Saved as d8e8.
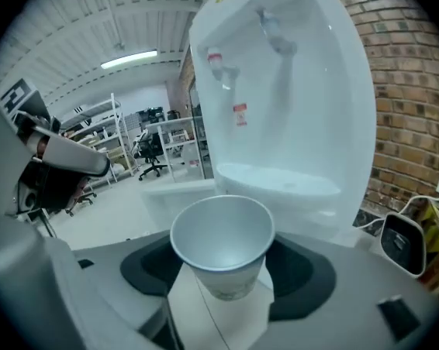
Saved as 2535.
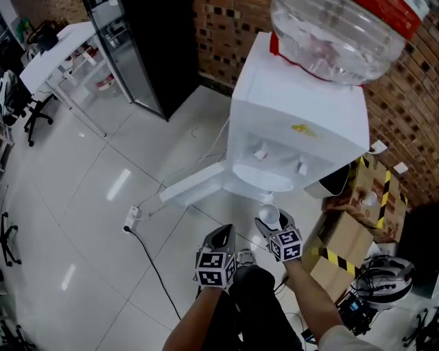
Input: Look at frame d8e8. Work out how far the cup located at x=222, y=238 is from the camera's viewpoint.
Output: Approximately 9.8 cm.
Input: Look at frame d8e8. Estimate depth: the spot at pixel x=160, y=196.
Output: Close to 35.6 cm.
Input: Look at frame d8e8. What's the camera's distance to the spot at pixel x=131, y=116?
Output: Around 302.3 cm.
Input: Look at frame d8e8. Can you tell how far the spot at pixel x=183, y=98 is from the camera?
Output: I'd say 286.9 cm.
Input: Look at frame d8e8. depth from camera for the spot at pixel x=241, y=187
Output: Approximately 17.1 cm.
